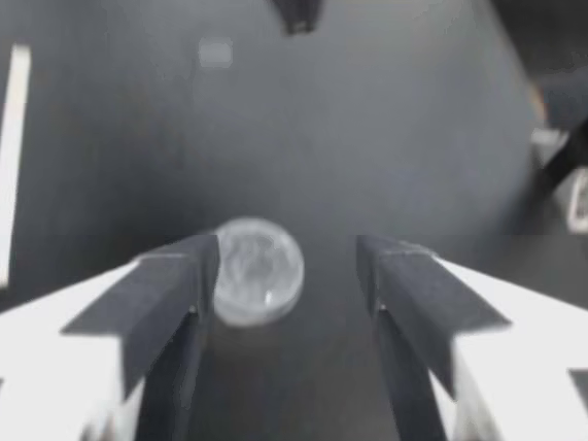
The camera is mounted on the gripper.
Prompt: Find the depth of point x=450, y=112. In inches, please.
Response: 16.1

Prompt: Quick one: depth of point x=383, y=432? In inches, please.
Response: 11.4

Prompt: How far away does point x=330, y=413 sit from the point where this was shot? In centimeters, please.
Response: 28.8

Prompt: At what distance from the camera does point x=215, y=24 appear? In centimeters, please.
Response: 40.4

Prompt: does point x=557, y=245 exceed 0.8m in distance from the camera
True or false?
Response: false

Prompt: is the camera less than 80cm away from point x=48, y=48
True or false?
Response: true

